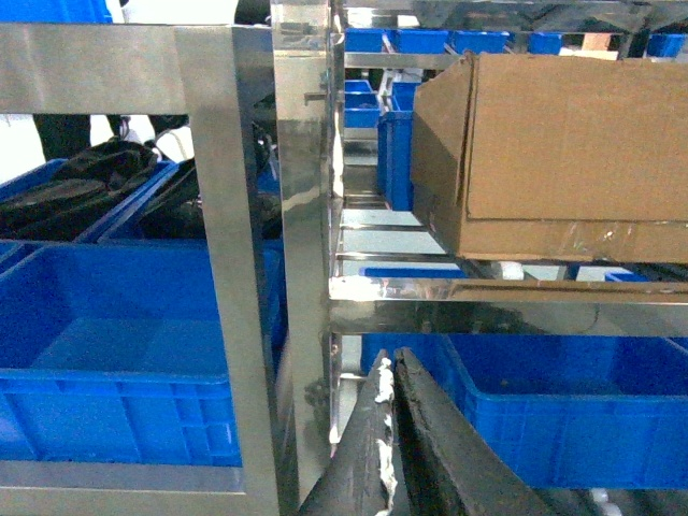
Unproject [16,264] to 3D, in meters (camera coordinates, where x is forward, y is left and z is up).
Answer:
(0.685, 0.538, 0.006)

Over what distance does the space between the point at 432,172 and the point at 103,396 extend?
49.2 centimetres

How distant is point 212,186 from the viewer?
0.333 m

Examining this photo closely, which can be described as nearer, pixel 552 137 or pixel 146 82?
pixel 146 82

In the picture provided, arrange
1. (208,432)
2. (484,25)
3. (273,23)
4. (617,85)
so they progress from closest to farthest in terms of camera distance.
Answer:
(273,23) → (617,85) → (208,432) → (484,25)

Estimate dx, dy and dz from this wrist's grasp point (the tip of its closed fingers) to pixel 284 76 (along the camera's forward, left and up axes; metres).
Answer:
(0.196, 0.057, 0.154)

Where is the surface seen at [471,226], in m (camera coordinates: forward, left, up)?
(0.446, -0.120, 0.044)

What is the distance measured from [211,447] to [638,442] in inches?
24.34

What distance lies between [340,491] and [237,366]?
0.396m

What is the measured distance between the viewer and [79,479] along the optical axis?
0.544m

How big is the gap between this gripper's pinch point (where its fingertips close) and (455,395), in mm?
680

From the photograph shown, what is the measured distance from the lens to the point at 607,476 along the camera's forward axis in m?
0.671

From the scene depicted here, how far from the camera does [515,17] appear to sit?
835 millimetres

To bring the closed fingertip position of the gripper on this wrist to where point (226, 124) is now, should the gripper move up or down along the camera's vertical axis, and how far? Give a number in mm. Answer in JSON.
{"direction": "up", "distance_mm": 126}

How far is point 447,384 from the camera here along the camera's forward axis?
779 millimetres

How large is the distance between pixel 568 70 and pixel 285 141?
0.271 meters

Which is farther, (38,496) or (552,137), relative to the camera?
(38,496)

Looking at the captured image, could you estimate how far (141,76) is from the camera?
0.294 m

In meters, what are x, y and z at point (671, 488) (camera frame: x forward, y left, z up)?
(0.675, -0.494, -0.344)

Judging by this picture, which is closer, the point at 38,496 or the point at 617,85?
the point at 617,85

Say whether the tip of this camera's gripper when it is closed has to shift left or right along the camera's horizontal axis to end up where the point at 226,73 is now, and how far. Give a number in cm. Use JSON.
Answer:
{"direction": "left", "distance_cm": 9.6}

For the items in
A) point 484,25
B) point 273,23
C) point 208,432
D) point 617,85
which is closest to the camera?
point 273,23

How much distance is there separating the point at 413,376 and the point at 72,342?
2.867 ft

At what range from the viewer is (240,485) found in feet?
1.774

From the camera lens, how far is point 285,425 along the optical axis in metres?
0.540

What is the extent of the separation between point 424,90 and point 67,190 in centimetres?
81.4

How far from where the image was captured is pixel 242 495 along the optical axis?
1.755 ft
